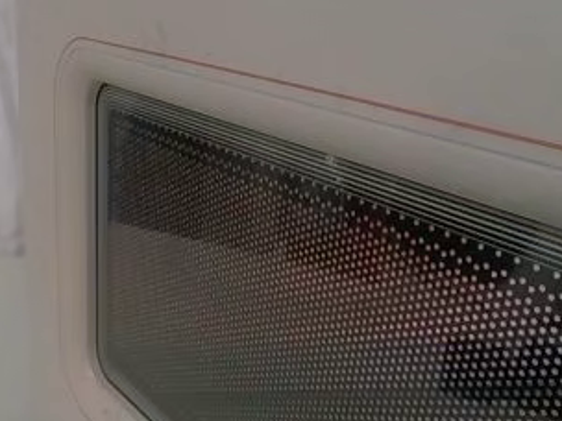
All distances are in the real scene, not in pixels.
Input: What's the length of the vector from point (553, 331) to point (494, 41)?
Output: approx. 6.0 cm
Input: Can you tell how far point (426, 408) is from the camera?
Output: approx. 18.7 cm
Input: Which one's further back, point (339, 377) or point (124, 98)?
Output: point (124, 98)
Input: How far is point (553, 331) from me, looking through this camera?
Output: approx. 15.9 cm
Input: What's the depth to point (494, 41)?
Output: approx. 15.0 cm
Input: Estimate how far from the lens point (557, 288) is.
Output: approx. 15.7 cm
